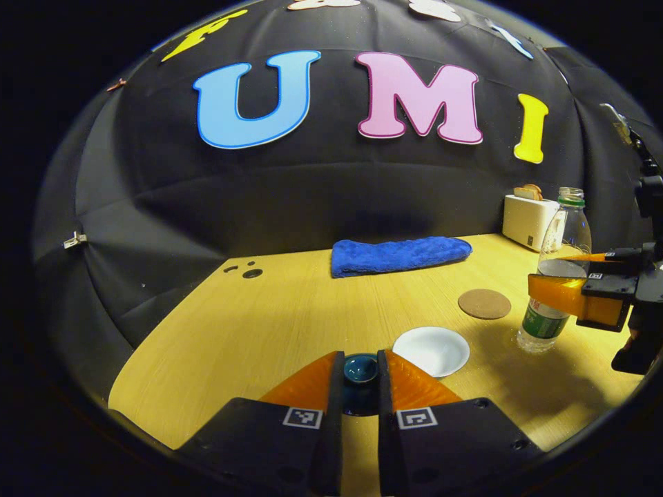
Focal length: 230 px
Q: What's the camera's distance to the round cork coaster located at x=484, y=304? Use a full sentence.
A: Along the camera's viewing axis, the round cork coaster located at x=484, y=304 is 29.4 centimeters out.
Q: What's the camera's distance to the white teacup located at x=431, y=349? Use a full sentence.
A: Along the camera's viewing axis, the white teacup located at x=431, y=349 is 20.0 centimeters out.
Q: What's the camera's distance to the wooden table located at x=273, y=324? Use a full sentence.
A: Along the camera's viewing axis, the wooden table located at x=273, y=324 is 32.9 centimeters out.
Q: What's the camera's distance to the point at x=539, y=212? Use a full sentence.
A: Along the camera's viewing axis, the point at x=539, y=212 is 39.7 centimeters out.
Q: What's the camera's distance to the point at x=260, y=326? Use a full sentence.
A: Along the camera's viewing axis, the point at x=260, y=326 is 32.6 centimeters out.
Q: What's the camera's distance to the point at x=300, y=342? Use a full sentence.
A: Along the camera's viewing axis, the point at x=300, y=342 is 28.5 centimeters out.
